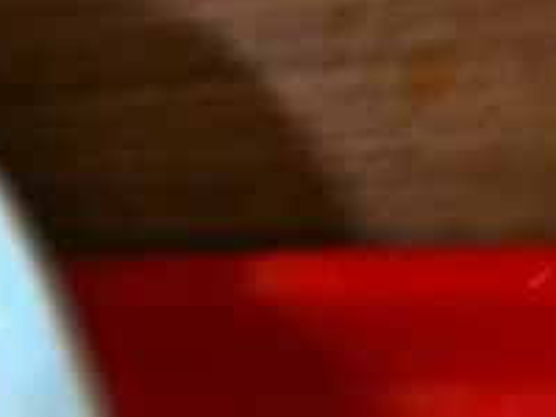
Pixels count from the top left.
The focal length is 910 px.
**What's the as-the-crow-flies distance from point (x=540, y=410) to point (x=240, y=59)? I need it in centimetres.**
about 5.8 centimetres

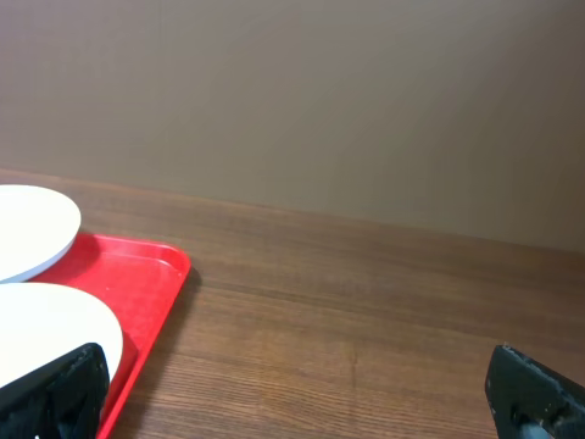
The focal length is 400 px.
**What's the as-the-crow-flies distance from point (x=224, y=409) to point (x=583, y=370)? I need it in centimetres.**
about 34.5 centimetres

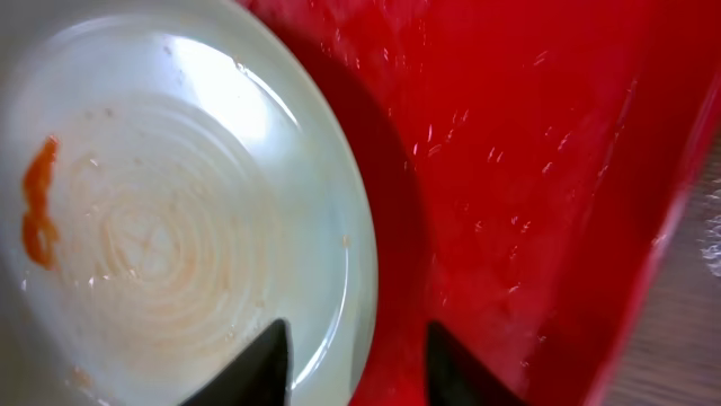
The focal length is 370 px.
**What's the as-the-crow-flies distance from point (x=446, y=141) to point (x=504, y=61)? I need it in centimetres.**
about 2.8 centimetres

